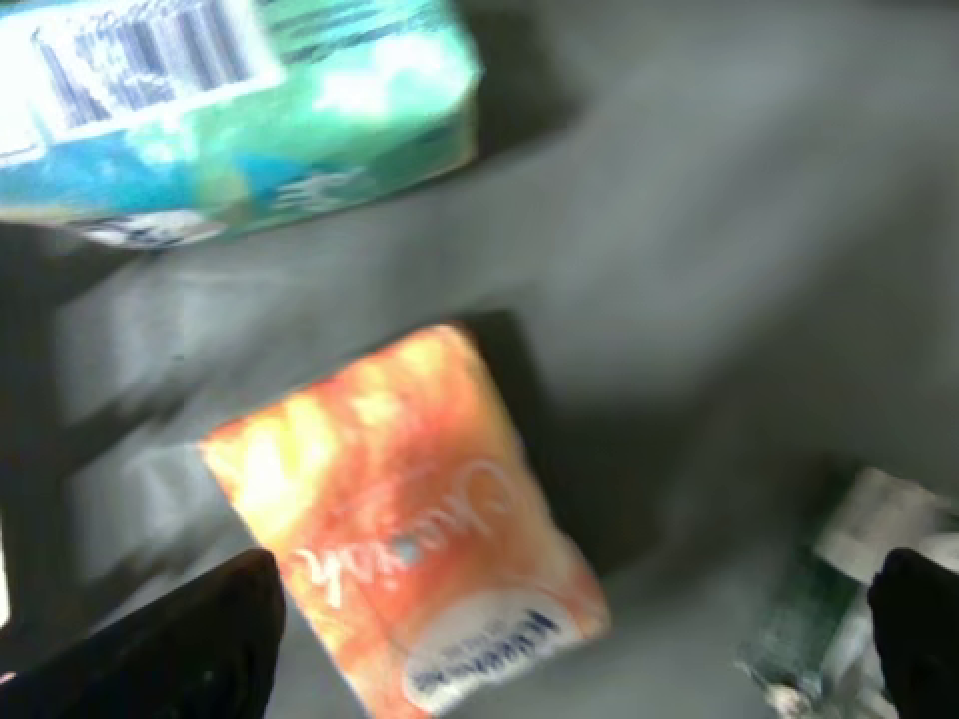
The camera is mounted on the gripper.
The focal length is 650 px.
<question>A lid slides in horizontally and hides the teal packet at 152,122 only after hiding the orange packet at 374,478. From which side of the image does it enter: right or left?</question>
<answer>right</answer>
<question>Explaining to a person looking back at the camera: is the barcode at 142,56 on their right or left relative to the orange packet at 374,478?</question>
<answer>right</answer>
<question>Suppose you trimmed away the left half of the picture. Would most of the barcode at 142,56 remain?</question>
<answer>no</answer>
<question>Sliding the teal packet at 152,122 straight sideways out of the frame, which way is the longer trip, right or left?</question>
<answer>right</answer>
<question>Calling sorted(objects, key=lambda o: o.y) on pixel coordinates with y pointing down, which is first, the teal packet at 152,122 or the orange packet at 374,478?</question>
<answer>the teal packet</answer>
